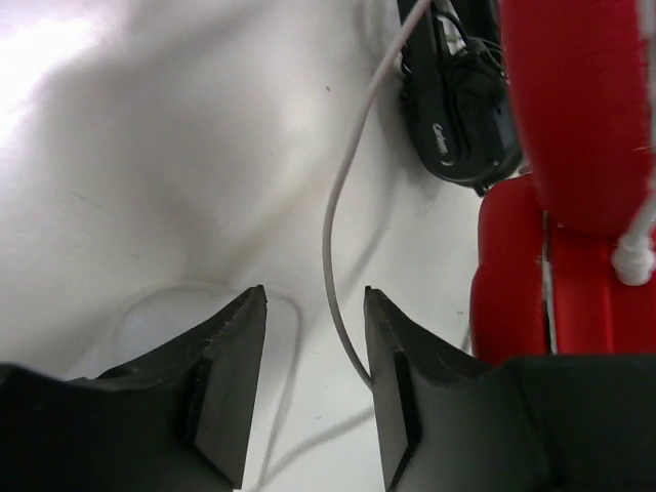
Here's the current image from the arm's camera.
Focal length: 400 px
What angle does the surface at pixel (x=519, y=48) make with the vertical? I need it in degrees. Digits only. 19
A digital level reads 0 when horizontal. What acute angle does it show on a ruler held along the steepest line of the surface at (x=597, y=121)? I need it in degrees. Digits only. 79
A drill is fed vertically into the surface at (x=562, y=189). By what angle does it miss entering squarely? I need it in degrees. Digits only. 81
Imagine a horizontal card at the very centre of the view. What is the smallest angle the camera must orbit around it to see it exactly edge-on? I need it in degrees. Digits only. 37
